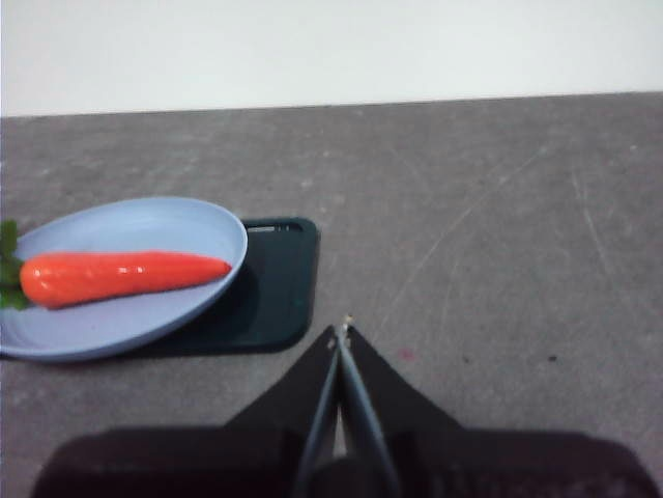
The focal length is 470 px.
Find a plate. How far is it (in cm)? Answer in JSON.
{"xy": [107, 327], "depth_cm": 32.3}
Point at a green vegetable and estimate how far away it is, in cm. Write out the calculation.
Position in the image: (12, 298)
Opposite edges: (15, 221), (15, 307)
Apparent span = 307 − 221 = 86 px
True span ≈ 6.3 cm
Depth = focal length × true span / apparent span = 470 × 6.3 / 86 = 34.4 cm
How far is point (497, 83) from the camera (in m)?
0.708
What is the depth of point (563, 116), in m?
0.634
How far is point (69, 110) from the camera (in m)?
0.767
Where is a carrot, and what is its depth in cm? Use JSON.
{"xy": [56, 279], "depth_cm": 32.4}
